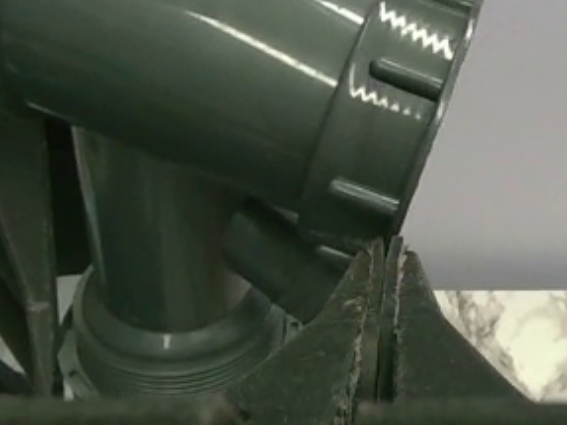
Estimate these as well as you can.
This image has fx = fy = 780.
The nearer to the camera, of pixel 512,141 and pixel 315,113, is pixel 315,113.
In camera coordinates, pixel 538,44 has a depth of 715 mm.
Looking at pixel 64,32 and pixel 125,250, the one further back is pixel 125,250.
Pixel 212,8 appears at a camera distance of 151 mm.
Pixel 313,184 appears at a camera distance of 145 mm.
